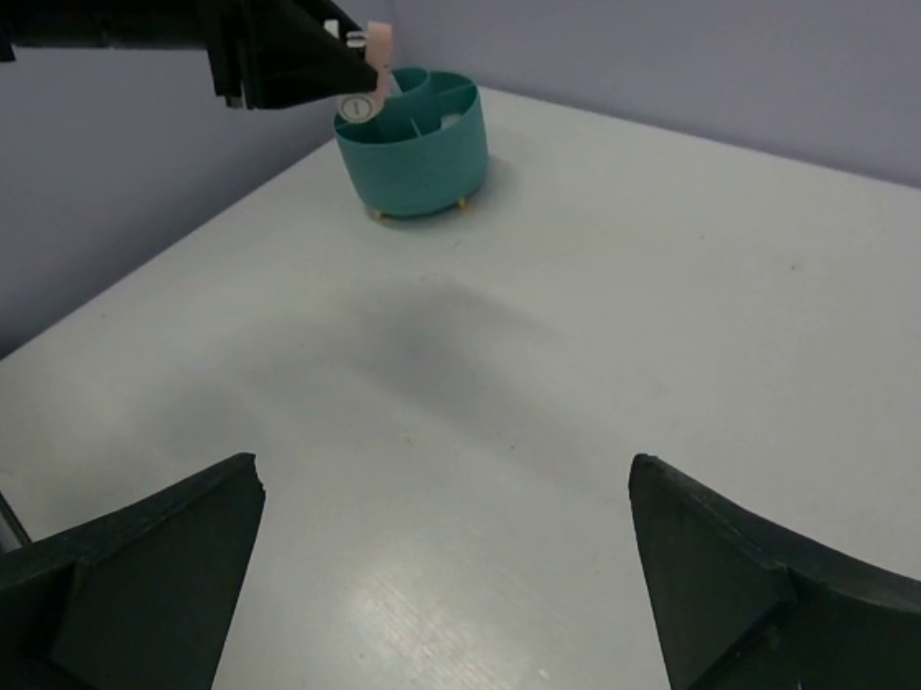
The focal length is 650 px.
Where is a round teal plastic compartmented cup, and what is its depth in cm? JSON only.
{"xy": [415, 159], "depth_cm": 58.7}
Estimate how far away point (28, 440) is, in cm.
56.1
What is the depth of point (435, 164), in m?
0.594
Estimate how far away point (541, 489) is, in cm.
43.0
